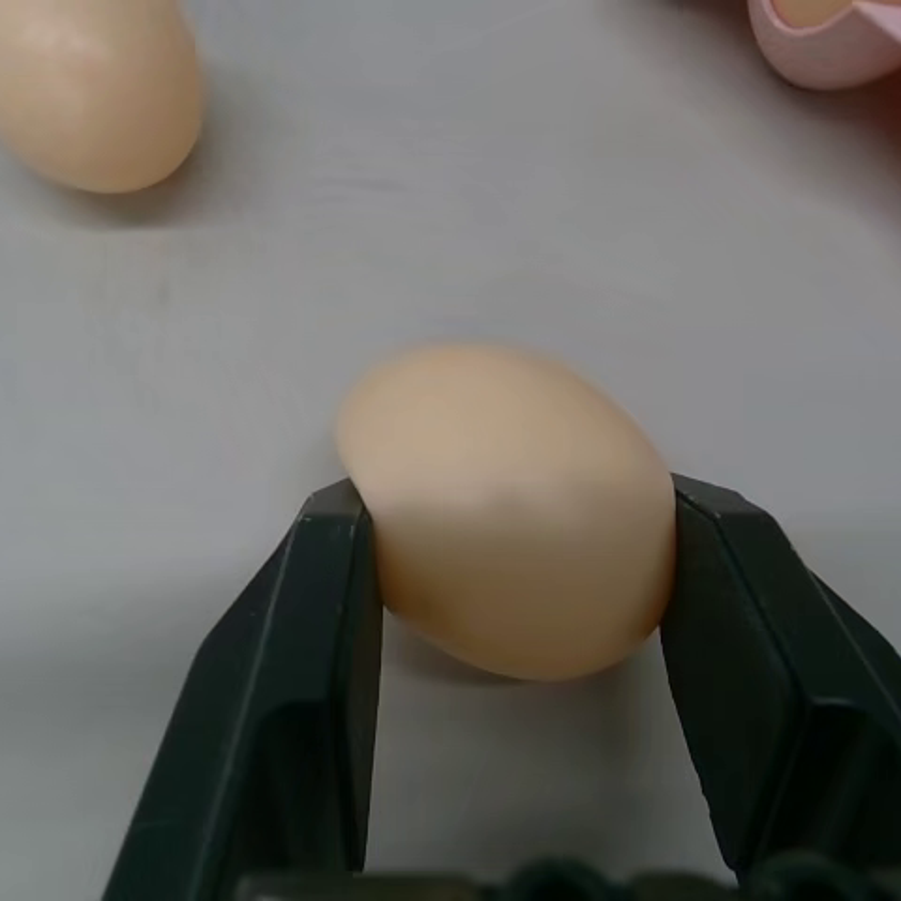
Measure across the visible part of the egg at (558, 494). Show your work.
True size ~ 3.5 cm
Edge pixels: (378, 550), (663, 462)
Apparent size = sqrt((663 - 378)**2 + (550 - 462)**2) = 298 px
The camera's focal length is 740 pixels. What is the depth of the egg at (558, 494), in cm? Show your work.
Distance from the camera = focal length * true size / apparent size = 740 * 3.5 / 298 = 8.7 cm
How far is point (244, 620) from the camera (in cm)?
6.8
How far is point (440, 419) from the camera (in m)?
0.09
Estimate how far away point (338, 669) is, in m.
0.06
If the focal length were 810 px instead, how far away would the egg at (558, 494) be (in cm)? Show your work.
Distance from the camera = focal length * true size / apparent size = 810 * 3.5 / 298 = 9.5 cm
